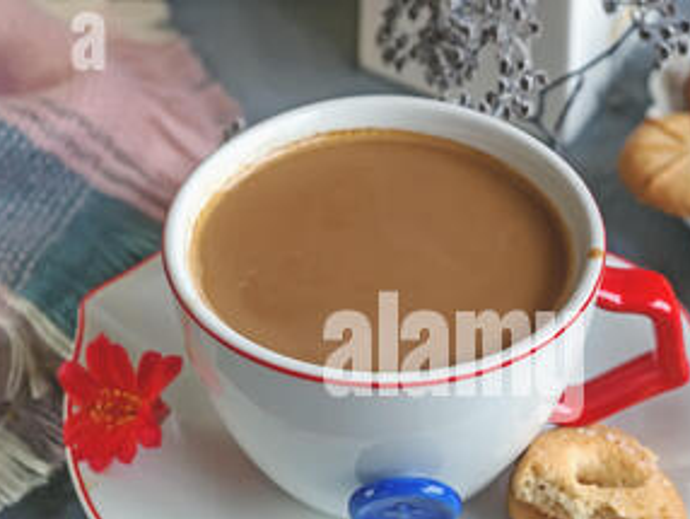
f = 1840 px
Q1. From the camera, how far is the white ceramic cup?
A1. Roughly 15.1 inches.

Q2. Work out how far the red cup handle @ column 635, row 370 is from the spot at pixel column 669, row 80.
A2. Roughly 5.1 inches.

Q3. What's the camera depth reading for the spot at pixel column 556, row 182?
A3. Roughly 16.5 inches.

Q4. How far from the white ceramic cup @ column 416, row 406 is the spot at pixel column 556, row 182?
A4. Roughly 2.8 inches.

